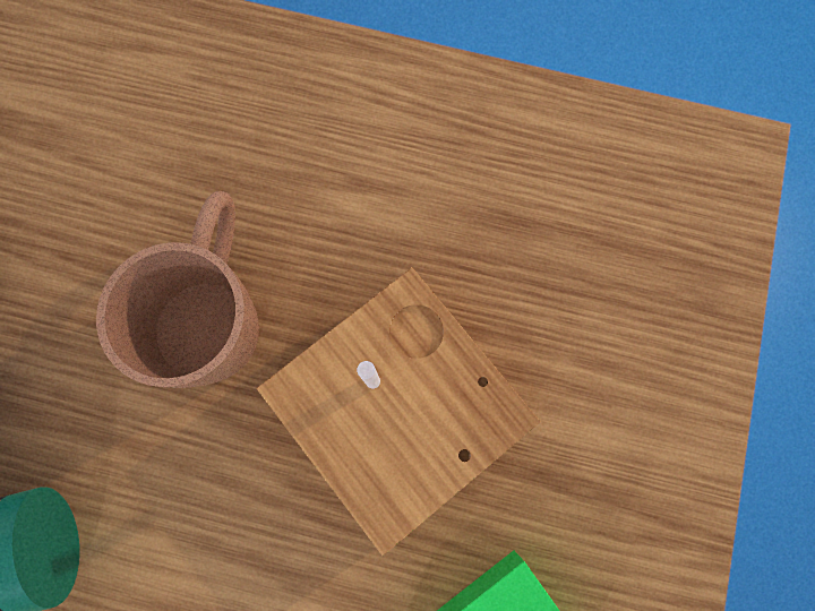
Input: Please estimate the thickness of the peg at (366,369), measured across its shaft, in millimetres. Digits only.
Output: 8
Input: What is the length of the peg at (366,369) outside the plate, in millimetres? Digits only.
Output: 65
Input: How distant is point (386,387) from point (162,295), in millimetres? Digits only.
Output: 148
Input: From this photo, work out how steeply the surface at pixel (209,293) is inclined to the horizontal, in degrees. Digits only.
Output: 0
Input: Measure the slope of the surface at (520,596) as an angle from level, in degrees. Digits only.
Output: 0
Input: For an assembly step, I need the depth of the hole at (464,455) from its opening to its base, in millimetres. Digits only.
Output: 8
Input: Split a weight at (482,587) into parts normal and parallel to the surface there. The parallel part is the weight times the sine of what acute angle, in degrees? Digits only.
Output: 89
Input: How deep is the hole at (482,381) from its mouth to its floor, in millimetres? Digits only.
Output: 5
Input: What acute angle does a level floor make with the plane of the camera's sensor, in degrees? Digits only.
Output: 11
